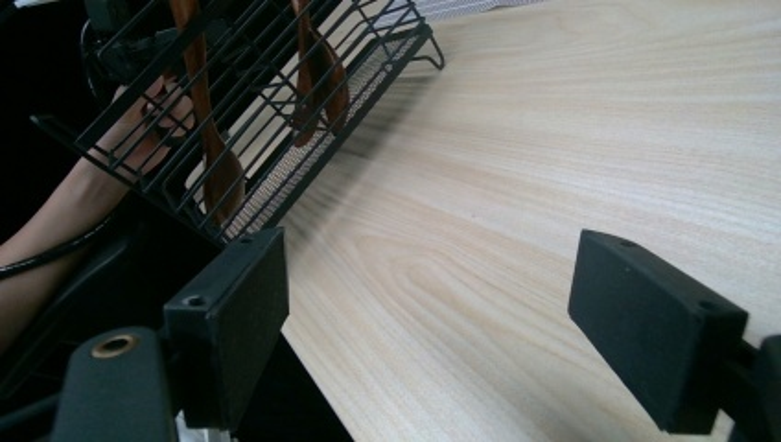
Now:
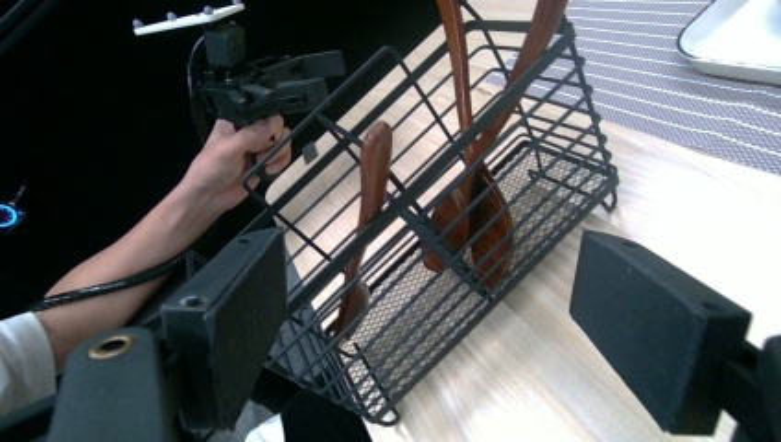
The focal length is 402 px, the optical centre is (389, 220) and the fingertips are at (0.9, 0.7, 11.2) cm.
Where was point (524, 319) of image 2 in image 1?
[379, 162]
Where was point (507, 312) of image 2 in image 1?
[361, 161]
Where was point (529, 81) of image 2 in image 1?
out of view
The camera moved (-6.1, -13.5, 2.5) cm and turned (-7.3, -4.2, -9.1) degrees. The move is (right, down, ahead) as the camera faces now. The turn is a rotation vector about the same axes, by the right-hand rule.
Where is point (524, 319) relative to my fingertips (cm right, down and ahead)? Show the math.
In image 1: (379, 162)
Lens distortion: small
Corrected for the turn = (379, 162) rotated by (7.3, 4.2, 9.1) degrees = (422, 110)
Parallax in y = 110 - 319 = -209 px
Pixels from centre = 110 - 220 = -110 px
Depth = (focal length · move down - pixels from centre · move ahead) / parallax = (402 · (-13.5) - (-110) · 2.5) / (-209) = (-5427 - (-275)) / (-209) = -5152 / (-209) = 24.7 cm
Right of the camera = (x - centre x) · depth / focal length = (524 - 389) · 24.7 / 402 = 8.3 cm
Down from the camera = (y - centre y) · depth / focal length = (319 - 220) · 24.7 / 402 = 6.1 cm
From the fingertips = (right, down, depth) - fingertips = (8.3, 6.1, 24.7) - (0.9, 0.7, 11.2) = (7.4, 5.4, 13.5) cm
Between the fingers? no
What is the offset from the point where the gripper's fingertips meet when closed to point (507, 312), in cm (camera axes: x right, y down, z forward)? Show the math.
In image 1: (361, 161)
Lens distortion: small
Corrected for the turn = (361, 161) rotated by (7.3, 4.2, 9.1) degrees = (404, 106)
Parallax in y = 106 - 312 = -206 px
Pixels from centre = 106 - 220 = -114 px
Depth = (focal length · move down - pixels from centre · move ahead) / parallax = (402 · (-13.5) - (-114) · 2.5) / (-206) = (-5427 - (-285)) / (-206) = -5142 / (-206) = 25.0 cm
Right of the camera = (x - centre x) · depth / focal length = (507 - 389) · 25.0 / 402 = 7.3 cm
Down from the camera = (y - centre y) · depth / focal length = (312 - 220) · 25.0 / 402 = 5.7 cm
From the fingertips = (right, down, depth) - fingertips = (7.3, 5.7, 25.0) - (0.9, 0.7, 11.2) = (6.4, 5.0, 13.8) cm
Between the fingers? no
